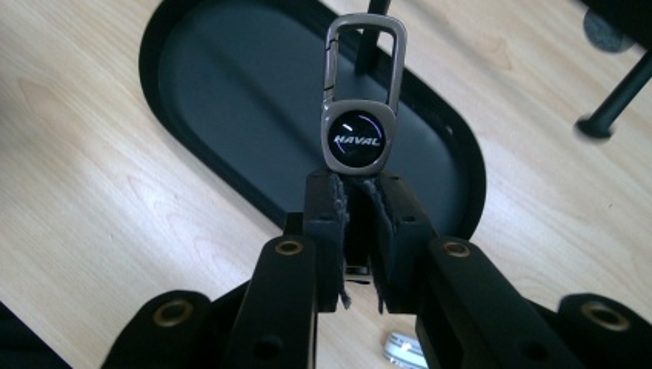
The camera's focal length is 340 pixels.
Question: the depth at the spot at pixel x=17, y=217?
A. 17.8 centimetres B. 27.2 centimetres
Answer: B

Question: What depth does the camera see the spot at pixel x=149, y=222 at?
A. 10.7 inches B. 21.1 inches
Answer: A

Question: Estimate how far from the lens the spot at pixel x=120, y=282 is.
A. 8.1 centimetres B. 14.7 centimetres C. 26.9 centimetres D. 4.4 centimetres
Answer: C

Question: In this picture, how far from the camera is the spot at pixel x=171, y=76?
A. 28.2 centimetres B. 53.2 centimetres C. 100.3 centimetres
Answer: A

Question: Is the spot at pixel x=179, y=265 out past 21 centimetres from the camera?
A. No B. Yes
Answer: B

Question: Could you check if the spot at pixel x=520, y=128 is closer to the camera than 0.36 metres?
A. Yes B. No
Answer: A

